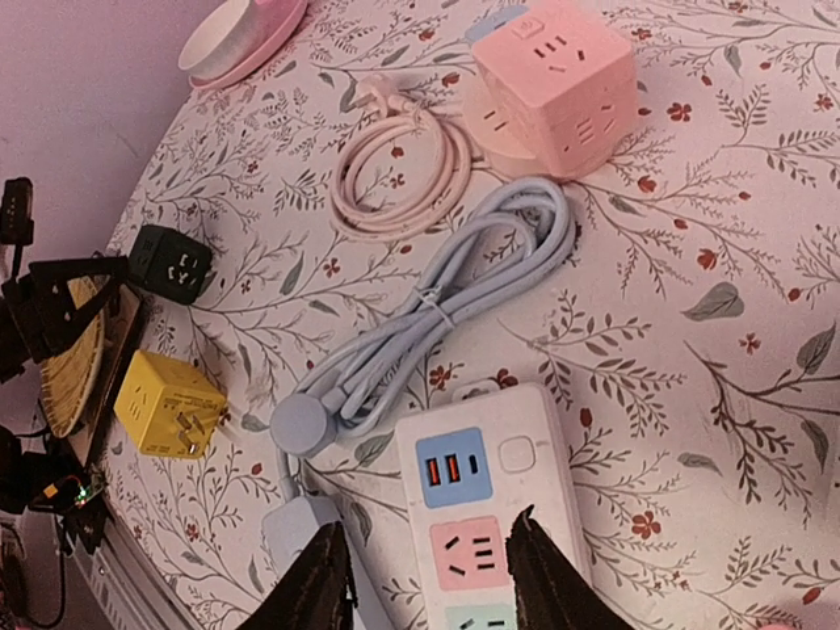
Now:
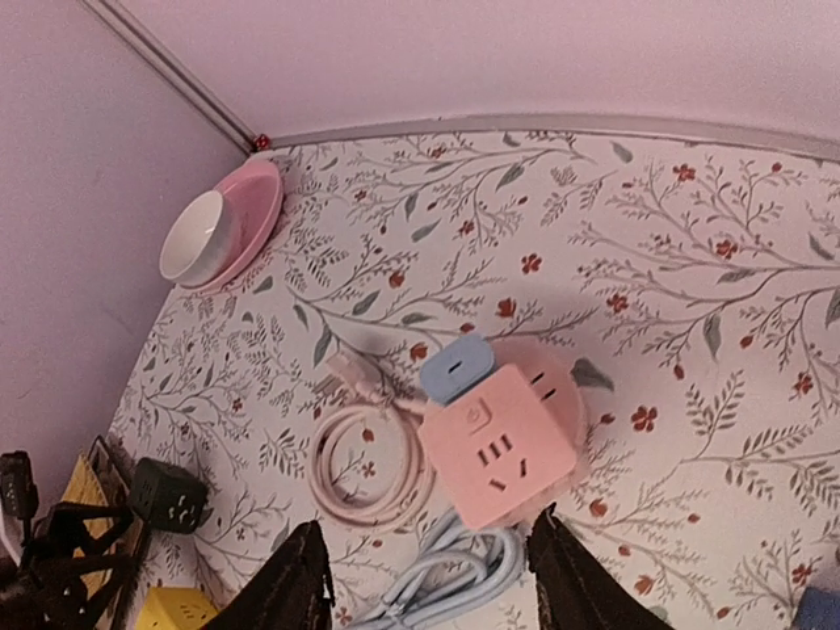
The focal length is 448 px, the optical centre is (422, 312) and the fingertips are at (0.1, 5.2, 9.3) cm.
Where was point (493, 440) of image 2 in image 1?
[547, 41]
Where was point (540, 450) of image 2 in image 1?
[595, 43]
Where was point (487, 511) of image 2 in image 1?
[548, 91]
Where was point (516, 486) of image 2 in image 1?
[576, 68]
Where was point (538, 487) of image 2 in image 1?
[599, 66]
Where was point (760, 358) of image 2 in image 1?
[780, 78]
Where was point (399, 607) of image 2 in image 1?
[436, 295]
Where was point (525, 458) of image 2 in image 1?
[582, 49]
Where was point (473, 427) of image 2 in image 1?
[527, 32]
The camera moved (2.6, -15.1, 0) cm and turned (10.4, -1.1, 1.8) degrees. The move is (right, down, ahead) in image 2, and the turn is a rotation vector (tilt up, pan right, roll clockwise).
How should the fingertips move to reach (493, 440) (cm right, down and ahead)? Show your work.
Match in image 1: (547, 41)
Lens distortion: too large to triangulate
Depth ≈ 19.4 cm
Right of the camera ≈ 3.2 cm
Down from the camera ≈ 5.8 cm
Offset = (right, down, depth) - fingertips = (3.2, 5.8, 19.4) - (0.1, 5.2, 9.3) = (3.1, 0.6, 10.1) cm
Between the fingers? no
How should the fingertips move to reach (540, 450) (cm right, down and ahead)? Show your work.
Match in image 1: (595, 43)
Lens distortion: too large to triangulate
Depth ≈ 18.3 cm
Right of the camera ≈ 5.1 cm
Down from the camera ≈ 6.0 cm
Offset = (right, down, depth) - fingertips = (5.1, 6.0, 18.3) - (0.1, 5.2, 9.3) = (5.0, 0.8, 9.0) cm
Between the fingers? no
